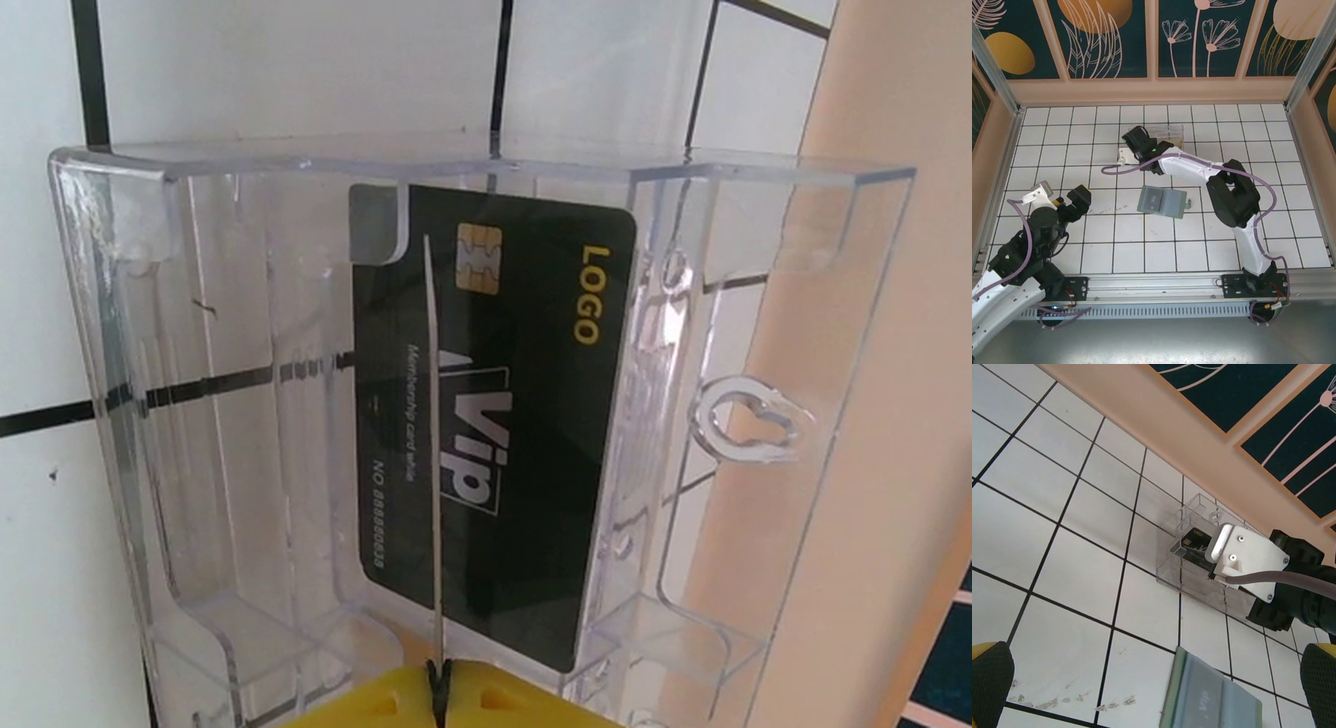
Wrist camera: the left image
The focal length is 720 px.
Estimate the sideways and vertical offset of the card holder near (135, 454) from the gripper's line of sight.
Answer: Approximately 60 mm left and 6 mm up.
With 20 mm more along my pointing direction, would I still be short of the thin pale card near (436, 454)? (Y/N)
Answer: Y
